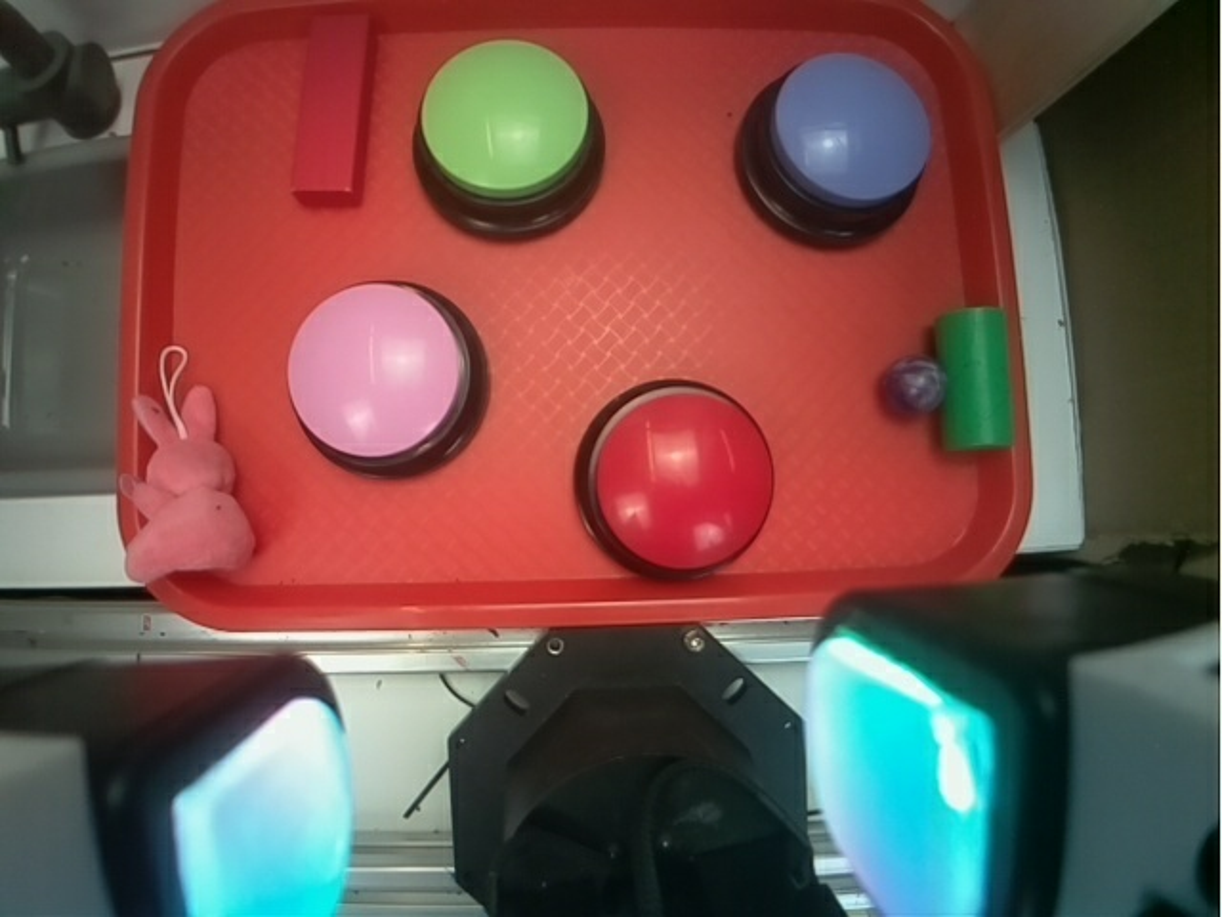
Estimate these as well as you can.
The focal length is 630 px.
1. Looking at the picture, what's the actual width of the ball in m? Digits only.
0.026
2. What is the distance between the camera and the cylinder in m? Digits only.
0.266
